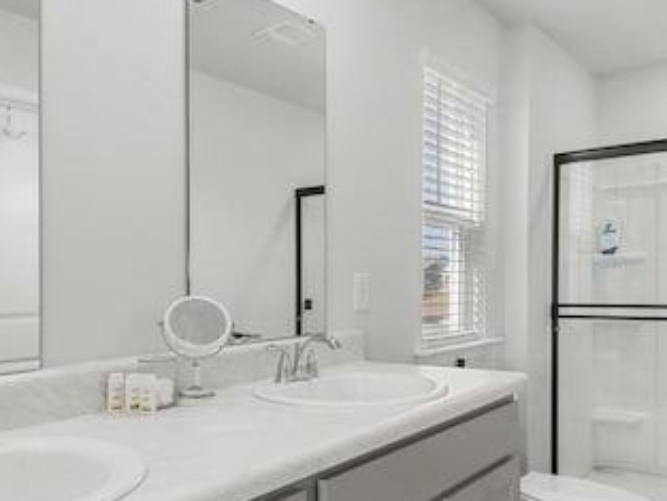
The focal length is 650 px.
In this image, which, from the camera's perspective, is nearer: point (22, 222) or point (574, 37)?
point (22, 222)

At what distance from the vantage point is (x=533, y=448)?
3344 millimetres

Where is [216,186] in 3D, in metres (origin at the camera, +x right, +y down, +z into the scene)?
(-0.32, -0.17, 1.72)

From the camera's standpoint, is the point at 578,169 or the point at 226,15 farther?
the point at 578,169

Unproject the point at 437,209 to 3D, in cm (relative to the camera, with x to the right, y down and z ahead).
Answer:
(42, -17, 276)

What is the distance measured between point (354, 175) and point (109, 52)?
99cm

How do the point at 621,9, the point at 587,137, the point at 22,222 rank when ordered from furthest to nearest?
the point at 587,137, the point at 621,9, the point at 22,222

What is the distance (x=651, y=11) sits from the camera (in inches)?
131

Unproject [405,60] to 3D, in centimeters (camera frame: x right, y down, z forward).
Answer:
(27, -72, 255)

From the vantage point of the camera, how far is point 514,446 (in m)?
1.87

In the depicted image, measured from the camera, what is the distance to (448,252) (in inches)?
113

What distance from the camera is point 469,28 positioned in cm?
304

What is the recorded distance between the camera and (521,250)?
3291 millimetres

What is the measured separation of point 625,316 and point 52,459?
3146 mm

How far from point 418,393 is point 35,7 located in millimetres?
1278

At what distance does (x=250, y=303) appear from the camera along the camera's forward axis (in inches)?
71.6

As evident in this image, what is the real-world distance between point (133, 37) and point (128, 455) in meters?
0.97

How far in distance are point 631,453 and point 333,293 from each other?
239 cm

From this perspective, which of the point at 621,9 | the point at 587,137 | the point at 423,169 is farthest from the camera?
the point at 587,137

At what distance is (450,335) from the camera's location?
285 cm

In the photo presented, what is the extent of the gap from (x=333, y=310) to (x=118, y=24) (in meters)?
1.07

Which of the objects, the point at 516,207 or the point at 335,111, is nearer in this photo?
the point at 335,111

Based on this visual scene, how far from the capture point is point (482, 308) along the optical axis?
312 cm
